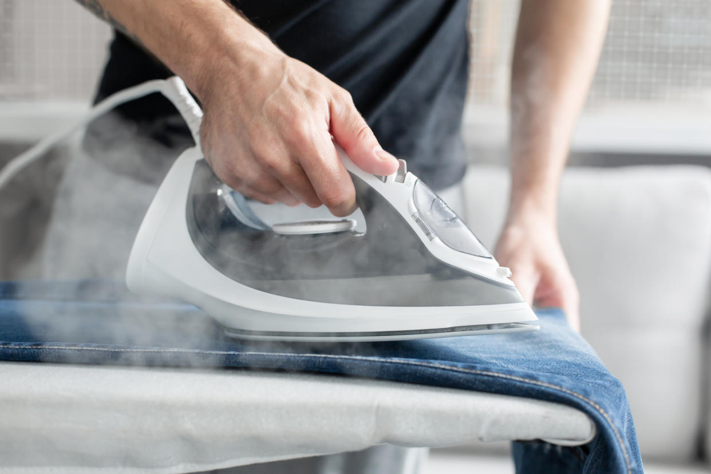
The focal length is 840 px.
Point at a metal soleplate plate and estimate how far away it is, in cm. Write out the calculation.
Location: (382, 333)
Edges: (229, 335), (538, 329)
Apparent size = sqrt((538 - 229)**2 + (335 - 329)**2) = 309 px
Actual size ~ 21.3 cm
Distance from the camera = focal length * actual size / apparent size = 840 * 21.3 / 309 = 57.9 cm
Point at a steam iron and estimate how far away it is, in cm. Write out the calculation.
Location: (322, 264)
Edges: (134, 241), (518, 293)
Apparent size = sqrt((518 - 134)**2 + (293 - 241)**2) = 388 px
Actual size ~ 27.7 cm
Distance from the camera = focal length * actual size / apparent size = 840 * 27.7 / 388 = 60.0 cm
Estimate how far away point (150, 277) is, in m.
0.624
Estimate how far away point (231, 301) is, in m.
0.602
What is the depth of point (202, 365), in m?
0.545
